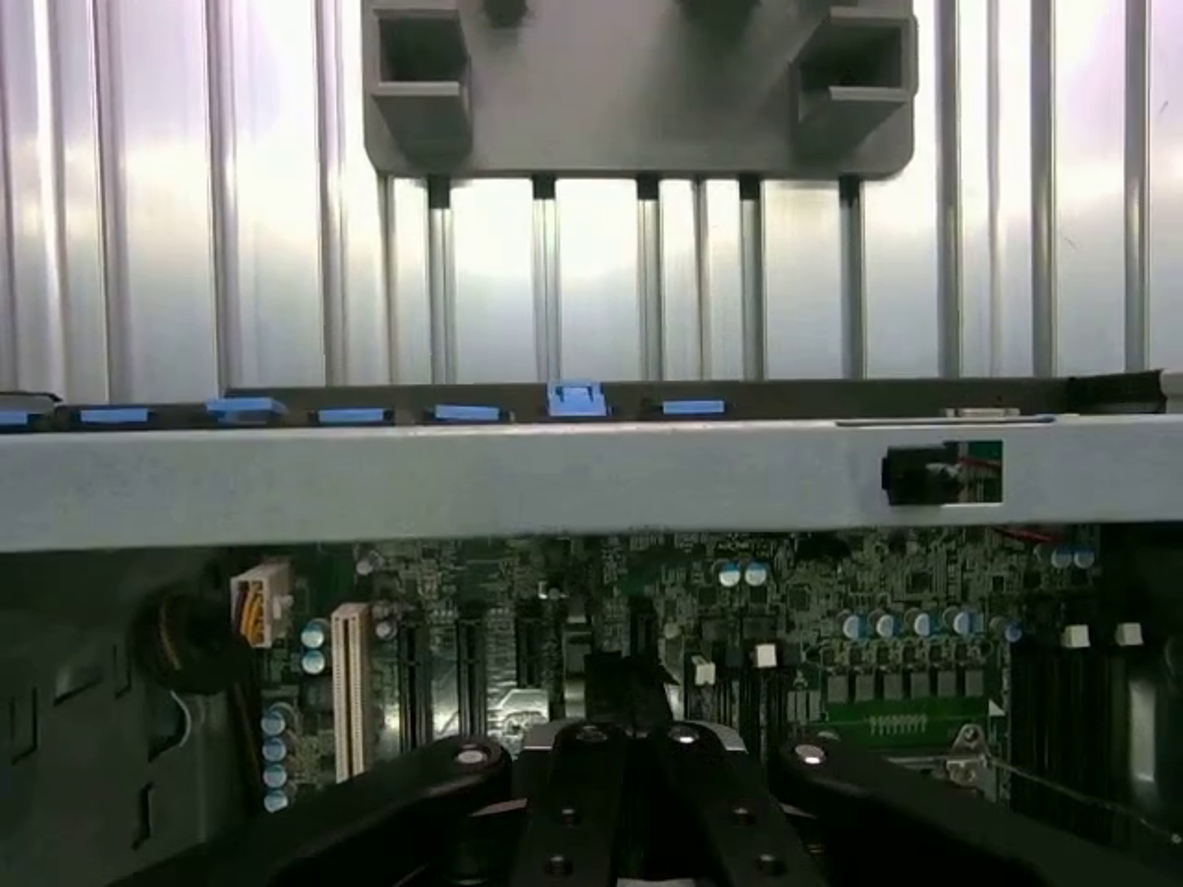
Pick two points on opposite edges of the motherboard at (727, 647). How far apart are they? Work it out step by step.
Actual size ~ 29.1 cm
Endpoints: (263, 679), (1068, 624)
Apparent size = sqrt((1068 - 263)**2 + (679 - 624)**2) = 807 px
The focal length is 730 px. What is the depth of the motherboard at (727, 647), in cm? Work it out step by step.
Distance = focal length * actual size / apparent size = 730 * 29.1 / 807 = 26.3 cm
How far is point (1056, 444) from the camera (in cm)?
11.4
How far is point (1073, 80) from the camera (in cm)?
28.8
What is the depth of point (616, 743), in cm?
10.9
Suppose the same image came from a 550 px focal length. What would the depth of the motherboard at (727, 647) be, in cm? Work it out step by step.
Distance = focal length * actual size / apparent size = 550 * 29.1 / 807 = 19.8 cm
